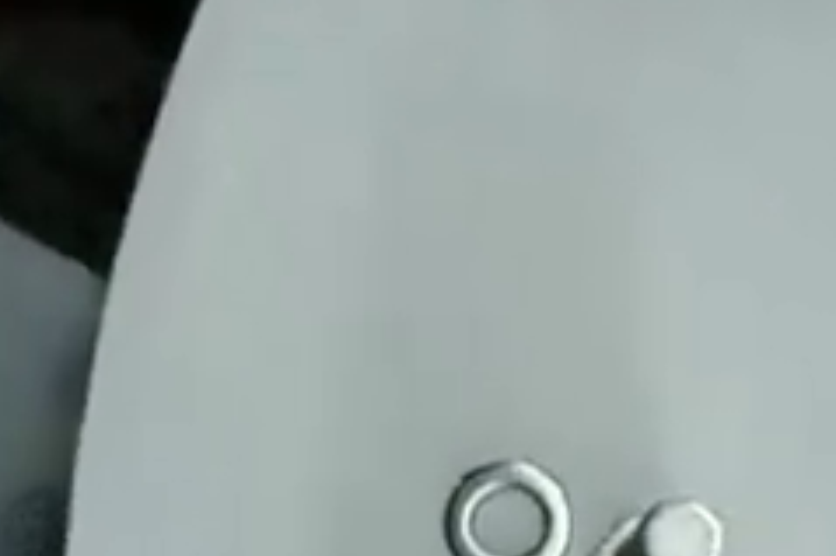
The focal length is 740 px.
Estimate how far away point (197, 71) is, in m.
0.287
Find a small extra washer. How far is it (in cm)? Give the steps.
Location: (526, 480)
Opposite edges: (445, 522), (568, 522)
Size in the image = 568 - 445 = 123 px
Actual size ≈ 3.5 cm
Distance = focal length · actual size / size in the image = 740 · 3.5 / 123 = 21.1 cm
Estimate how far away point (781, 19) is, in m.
0.280
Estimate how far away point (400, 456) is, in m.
0.220
